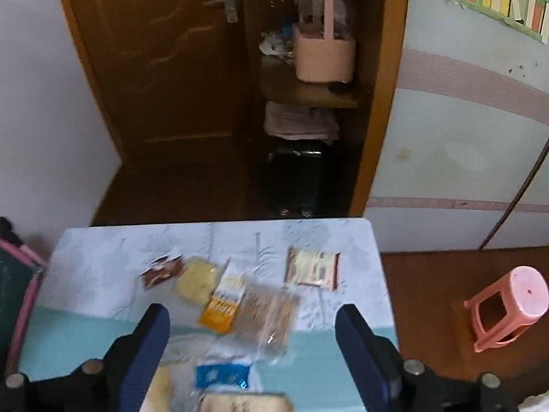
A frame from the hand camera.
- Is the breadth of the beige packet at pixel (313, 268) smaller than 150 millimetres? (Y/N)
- Y.
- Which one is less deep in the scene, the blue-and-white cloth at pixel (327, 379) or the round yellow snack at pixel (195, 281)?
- The blue-and-white cloth.
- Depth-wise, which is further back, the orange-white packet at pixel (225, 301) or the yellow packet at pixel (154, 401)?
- The orange-white packet.
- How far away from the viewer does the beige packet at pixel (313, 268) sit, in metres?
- About 0.456 metres.
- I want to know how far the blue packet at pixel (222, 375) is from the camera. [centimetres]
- About 36.5 centimetres.
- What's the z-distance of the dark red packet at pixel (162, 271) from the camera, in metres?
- About 0.479 metres.
